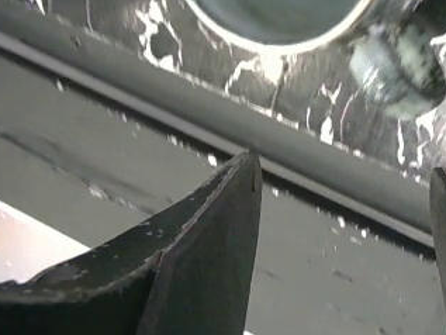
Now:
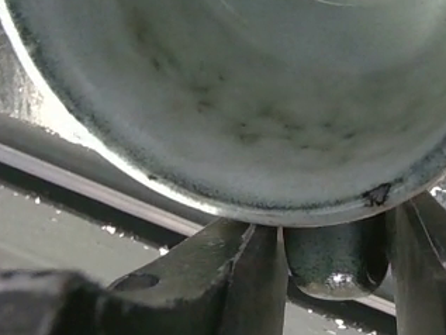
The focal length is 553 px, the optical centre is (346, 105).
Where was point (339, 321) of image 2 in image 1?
[340, 219]
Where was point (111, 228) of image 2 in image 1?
[175, 140]
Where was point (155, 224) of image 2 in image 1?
[207, 140]
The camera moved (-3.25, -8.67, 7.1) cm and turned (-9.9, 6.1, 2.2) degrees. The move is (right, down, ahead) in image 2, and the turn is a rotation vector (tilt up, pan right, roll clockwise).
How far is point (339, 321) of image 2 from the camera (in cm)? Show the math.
Same point in image 1: (340, 219)
Lens distortion: small
Without the rotation = (340, 219) rotated by (9.9, -6.1, -2.2) degrees = (284, 123)
Disparity in y = 123 - 321 = -198 px
Pixels from centre = 123 - 105 = 18 px
Depth = (focal length * move down - pixels from centre * move ahead) / disparity = (553 * (-8.67) - 18 * 7.1) / (-198) = (-4794.51 - 127.8) / (-198) = -4922.31 / (-198) = 24.9 cm
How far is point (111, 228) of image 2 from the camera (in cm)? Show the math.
Same point in image 1: (175, 140)
Lens distortion: small
Without the rotation = (175, 140) rotated by (9.9, -6.1, -2.2) degrees = (107, 52)
Disparity in y = 52 - 228 = -176 px
Pixels from centre = 52 - 105 = -53 px
Depth = (focal length * move down - pixels from centre * move ahead) / disparity = (553 * (-8.67) - (-53) * 7.1) / (-176) = (-4794.51 - (-376.3)) / (-176) = -4418.21 / (-176) = 25.1 cm
